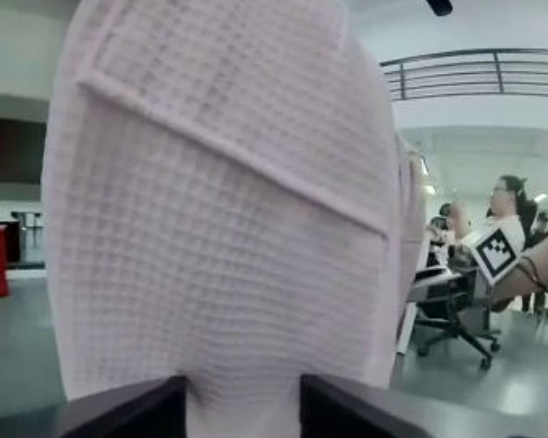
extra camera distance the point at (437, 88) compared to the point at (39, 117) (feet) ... 5.4
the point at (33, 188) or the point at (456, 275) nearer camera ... point at (456, 275)
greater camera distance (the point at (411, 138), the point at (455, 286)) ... point at (411, 138)
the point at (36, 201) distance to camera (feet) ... 5.7
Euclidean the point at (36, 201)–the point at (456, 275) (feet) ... 9.5
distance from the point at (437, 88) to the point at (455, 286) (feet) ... 14.4
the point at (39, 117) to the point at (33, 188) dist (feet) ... 2.4
